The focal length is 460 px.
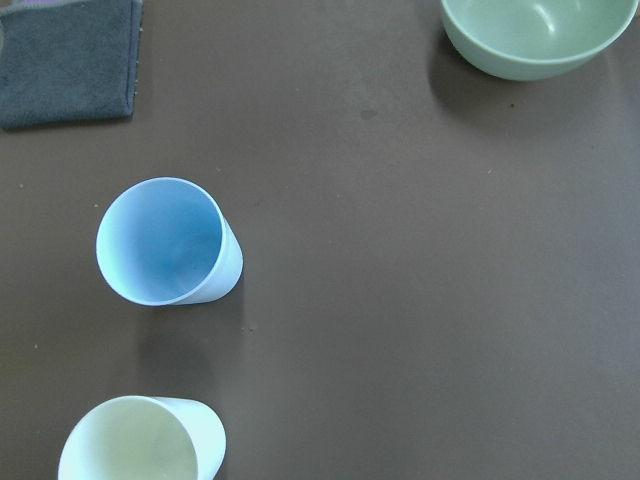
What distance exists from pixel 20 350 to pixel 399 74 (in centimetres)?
36.2

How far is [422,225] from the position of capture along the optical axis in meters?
0.341

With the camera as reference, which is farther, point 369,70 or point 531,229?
point 369,70

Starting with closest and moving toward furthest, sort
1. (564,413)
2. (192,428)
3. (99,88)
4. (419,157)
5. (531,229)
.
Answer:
(192,428), (564,413), (531,229), (419,157), (99,88)

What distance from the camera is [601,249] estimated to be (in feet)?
1.068

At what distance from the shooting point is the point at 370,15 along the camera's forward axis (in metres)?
0.390

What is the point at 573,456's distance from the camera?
295mm

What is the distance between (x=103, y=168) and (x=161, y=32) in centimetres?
13.2

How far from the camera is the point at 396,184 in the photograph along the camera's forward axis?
13.81 inches

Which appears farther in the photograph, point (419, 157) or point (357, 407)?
point (419, 157)

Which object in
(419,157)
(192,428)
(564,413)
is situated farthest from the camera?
(419,157)

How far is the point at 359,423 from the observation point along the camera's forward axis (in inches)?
12.25

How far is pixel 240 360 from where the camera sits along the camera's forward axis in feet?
1.078

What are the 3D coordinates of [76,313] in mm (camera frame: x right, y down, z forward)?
(-184, 57, 348)

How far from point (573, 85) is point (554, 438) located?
0.260 metres

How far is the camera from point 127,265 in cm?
29.2

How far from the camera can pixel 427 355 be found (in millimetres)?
318

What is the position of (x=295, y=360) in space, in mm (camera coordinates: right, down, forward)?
(-17, 86, 325)

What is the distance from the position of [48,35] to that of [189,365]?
31.7 cm

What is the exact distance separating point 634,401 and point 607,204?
135 mm

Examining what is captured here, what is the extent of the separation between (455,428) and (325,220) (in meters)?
0.169

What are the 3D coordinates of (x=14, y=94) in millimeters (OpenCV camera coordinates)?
(-260, -123, 391)
